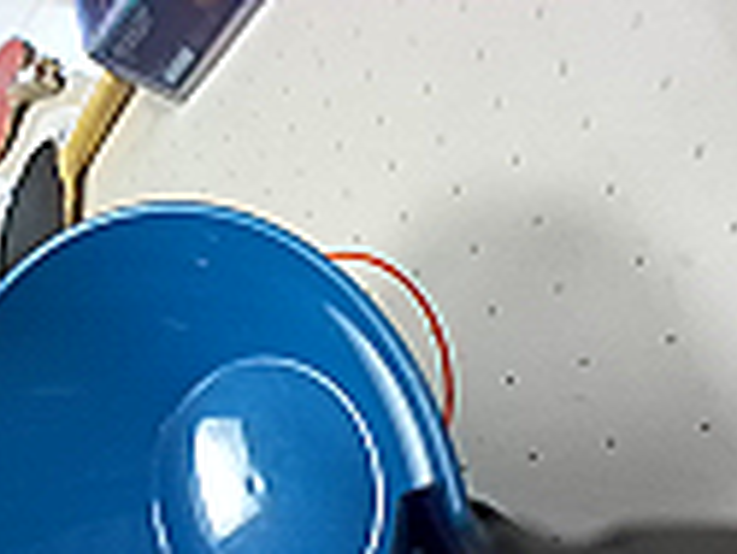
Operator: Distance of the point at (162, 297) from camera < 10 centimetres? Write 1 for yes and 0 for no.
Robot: 0
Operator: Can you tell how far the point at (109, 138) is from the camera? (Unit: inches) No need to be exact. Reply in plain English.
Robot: The point at (109, 138) is at a depth of 15 inches.
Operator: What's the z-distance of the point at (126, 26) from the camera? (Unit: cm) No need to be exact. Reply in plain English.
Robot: In camera coordinates, the point at (126, 26) has a depth of 27 centimetres.
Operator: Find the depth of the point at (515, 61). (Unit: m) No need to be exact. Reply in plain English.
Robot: The camera sees the point at (515, 61) at a depth of 0.19 metres.
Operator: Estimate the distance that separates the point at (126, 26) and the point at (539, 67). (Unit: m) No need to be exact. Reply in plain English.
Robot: The vector from the point at (126, 26) to the point at (539, 67) has a length of 0.21 metres.
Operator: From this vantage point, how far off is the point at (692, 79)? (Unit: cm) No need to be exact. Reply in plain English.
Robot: The point at (692, 79) has a depth from the camera of 16 centimetres.
